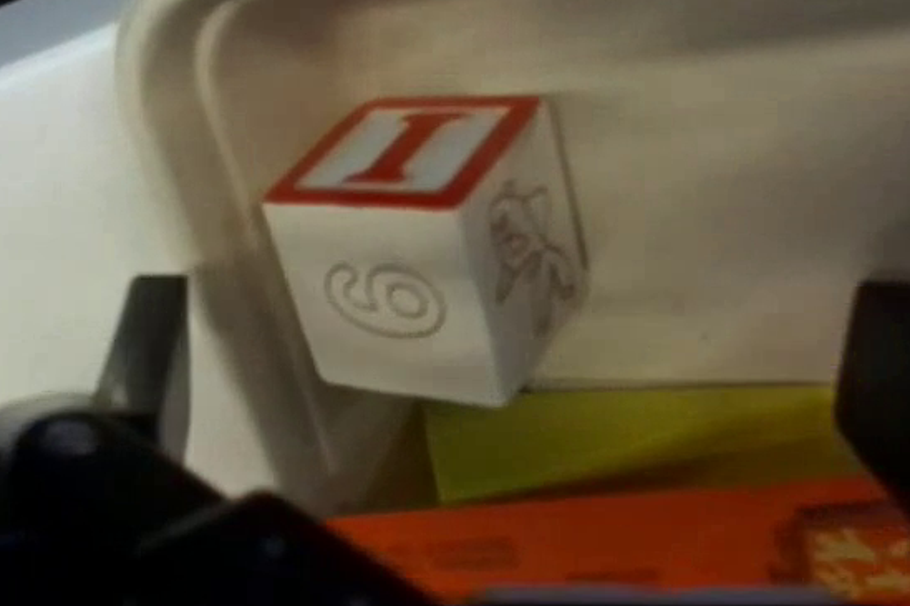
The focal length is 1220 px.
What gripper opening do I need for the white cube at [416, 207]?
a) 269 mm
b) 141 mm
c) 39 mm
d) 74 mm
c)
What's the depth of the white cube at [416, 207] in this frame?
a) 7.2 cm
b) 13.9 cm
b)
